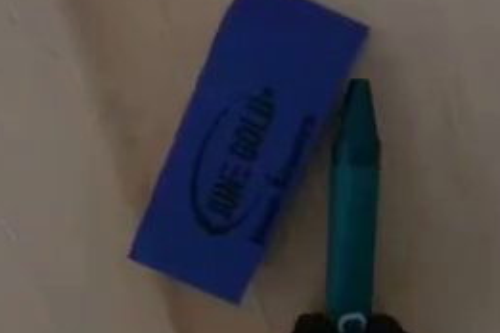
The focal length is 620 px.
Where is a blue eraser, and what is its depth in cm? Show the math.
Pixel: (284, 50)
Endpoints: (178, 280), (307, 0)
Apparent size = √((307 - 178)² + (280 - 0)²) = 308 px
Real size ≈ 4.2 cm
Depth = focal length × real size / apparent size = 620 × 4.2 / 308 = 8.5 cm
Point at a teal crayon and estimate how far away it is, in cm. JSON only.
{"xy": [357, 142], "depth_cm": 8.4}
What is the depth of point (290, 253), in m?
0.095
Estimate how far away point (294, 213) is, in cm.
9.4
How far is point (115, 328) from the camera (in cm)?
10.2
